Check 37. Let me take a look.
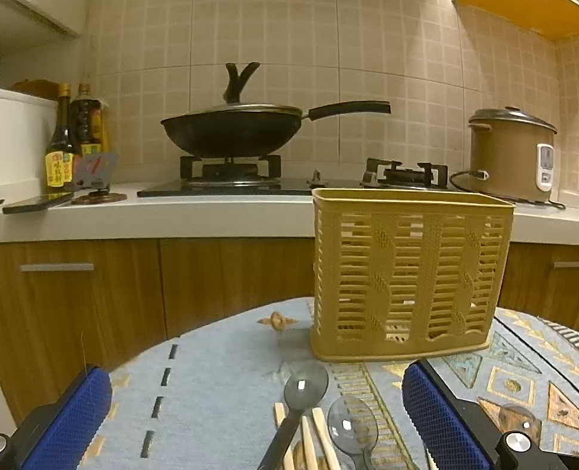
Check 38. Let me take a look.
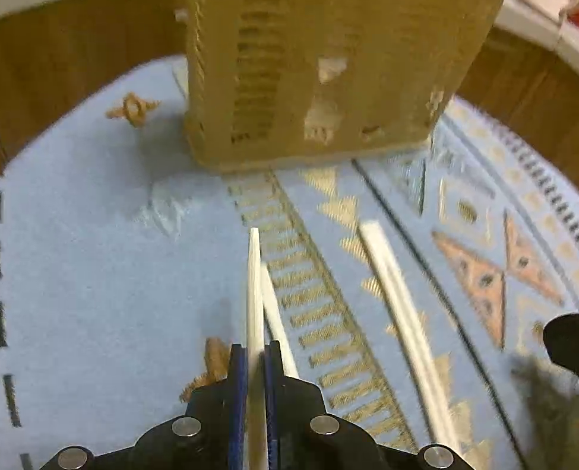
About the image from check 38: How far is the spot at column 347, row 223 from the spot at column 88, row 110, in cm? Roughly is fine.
~21 centimetres
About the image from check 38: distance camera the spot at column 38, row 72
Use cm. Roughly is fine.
~29 centimetres
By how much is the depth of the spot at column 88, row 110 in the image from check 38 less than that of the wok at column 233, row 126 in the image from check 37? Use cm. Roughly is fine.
44 centimetres
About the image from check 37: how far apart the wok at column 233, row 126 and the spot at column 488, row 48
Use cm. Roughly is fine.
~105 centimetres
